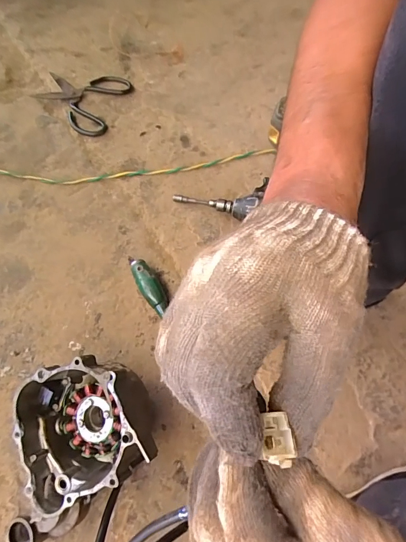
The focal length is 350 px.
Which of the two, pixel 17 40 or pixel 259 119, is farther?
pixel 17 40

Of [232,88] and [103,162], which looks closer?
[103,162]

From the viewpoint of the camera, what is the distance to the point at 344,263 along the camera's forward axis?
0.572ft

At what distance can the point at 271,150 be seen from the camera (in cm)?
66.8

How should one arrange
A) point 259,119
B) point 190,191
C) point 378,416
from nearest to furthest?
point 378,416, point 190,191, point 259,119

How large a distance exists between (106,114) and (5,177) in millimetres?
231

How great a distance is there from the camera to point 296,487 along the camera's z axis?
181 millimetres

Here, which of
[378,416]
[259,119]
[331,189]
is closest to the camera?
[331,189]

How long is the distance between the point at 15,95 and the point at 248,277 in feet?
2.637

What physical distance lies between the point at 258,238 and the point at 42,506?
0.420 meters

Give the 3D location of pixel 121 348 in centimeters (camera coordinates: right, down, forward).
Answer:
(-12.2, 11.7, 52.5)

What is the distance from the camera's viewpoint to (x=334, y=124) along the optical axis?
0.214 metres

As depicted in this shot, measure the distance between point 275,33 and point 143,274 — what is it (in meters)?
0.616

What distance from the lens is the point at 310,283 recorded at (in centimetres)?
16.3

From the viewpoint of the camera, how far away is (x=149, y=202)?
622 mm

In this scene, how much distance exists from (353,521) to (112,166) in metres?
0.624

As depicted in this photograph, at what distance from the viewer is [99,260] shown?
579mm

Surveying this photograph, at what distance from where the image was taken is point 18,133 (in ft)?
2.192

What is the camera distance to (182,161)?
0.657m

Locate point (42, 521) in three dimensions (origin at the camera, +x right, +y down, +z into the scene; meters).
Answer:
(-0.184, 0.287, 0.401)

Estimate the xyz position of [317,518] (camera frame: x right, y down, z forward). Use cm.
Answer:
(5.4, 11.8, 16.9)

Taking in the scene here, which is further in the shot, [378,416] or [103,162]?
[103,162]

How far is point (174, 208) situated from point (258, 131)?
0.237 metres
